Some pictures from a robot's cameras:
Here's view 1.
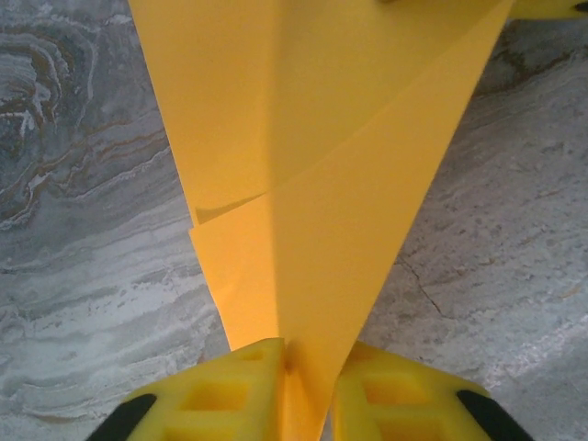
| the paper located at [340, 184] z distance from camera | 9.3 cm. |
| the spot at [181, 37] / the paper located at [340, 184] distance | 7.4 cm. |
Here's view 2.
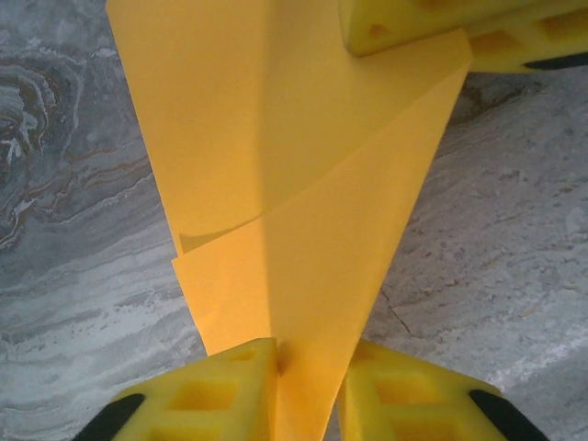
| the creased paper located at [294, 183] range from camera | 10.7 cm. |
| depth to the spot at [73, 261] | 13.1 cm. |
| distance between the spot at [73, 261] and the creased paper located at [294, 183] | 8.9 cm. |
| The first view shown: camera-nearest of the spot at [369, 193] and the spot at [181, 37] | The spot at [369, 193]. |
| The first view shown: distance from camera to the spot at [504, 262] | 9.7 cm. |
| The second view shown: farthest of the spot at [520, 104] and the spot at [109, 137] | The spot at [109, 137]. |
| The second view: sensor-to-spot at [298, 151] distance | 10.7 cm. |
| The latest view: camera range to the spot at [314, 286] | 9.7 cm. |
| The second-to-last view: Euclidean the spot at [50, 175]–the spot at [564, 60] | 16.8 cm. |
